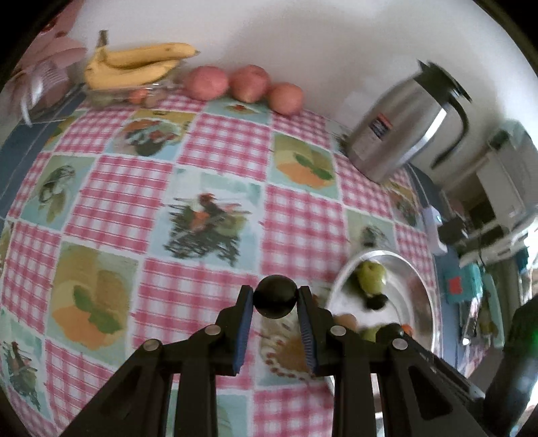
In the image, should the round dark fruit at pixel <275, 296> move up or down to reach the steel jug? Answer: Up.
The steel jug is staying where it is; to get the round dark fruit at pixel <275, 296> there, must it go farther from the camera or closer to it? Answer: Farther.
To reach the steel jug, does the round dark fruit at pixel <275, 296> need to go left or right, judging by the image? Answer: Right.
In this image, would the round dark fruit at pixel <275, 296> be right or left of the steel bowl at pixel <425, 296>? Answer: Left.
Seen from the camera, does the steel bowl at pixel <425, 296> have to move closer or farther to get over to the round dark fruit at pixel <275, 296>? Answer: Closer.
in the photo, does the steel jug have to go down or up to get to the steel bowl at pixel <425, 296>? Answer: Down.
